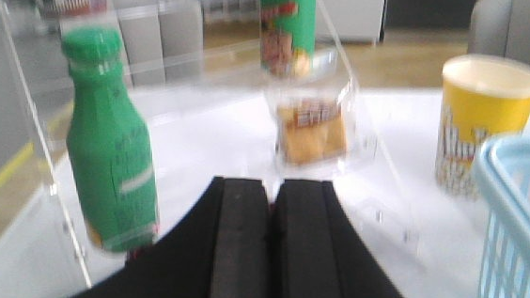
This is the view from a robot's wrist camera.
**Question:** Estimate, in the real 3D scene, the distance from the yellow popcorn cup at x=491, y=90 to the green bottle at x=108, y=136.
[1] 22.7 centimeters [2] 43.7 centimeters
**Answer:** [2]

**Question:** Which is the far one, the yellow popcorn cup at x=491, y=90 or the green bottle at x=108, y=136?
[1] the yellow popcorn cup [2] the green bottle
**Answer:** [1]

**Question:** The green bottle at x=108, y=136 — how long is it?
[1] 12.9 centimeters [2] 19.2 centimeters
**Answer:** [2]

